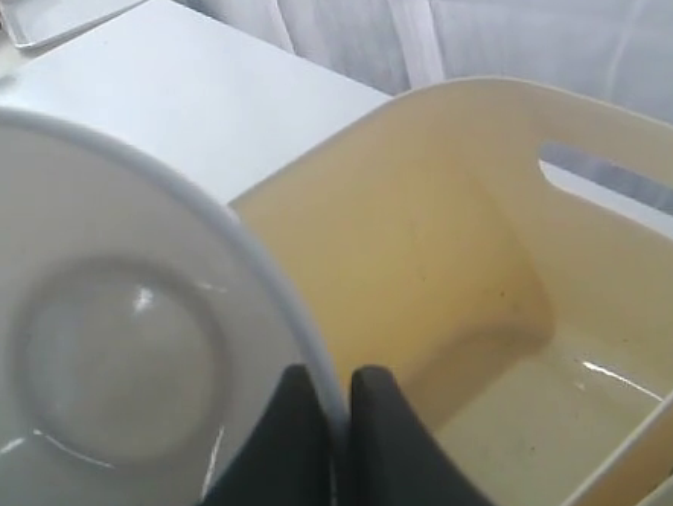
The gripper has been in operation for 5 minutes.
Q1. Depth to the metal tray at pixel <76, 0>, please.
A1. 0.949 m

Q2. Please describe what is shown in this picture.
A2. A dark gripper is at the rim of a round, whitish bowl-like container beside a yellowish bin, with a white surface and pale hanging material behind them.

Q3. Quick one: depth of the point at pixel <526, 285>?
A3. 0.377 m

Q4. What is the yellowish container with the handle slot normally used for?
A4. Holding or carrying items

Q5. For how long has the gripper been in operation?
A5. 5 minutes

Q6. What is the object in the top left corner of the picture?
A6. A metal tray

